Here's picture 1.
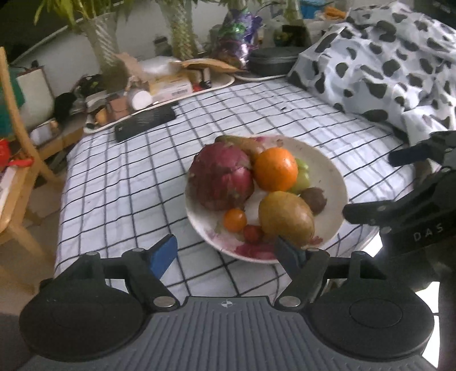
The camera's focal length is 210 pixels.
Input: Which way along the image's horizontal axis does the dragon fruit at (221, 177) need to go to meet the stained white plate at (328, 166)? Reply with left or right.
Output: right
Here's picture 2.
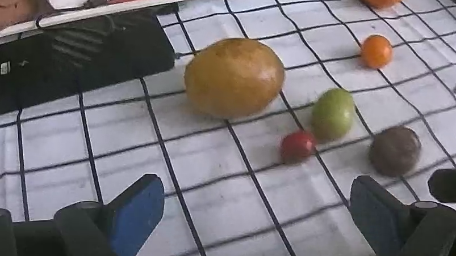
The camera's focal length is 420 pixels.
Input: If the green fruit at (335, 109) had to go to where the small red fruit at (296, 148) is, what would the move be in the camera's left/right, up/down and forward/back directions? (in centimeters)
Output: left 2.6 cm, down 2.3 cm and back 1.6 cm
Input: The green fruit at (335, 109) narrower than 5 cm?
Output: yes
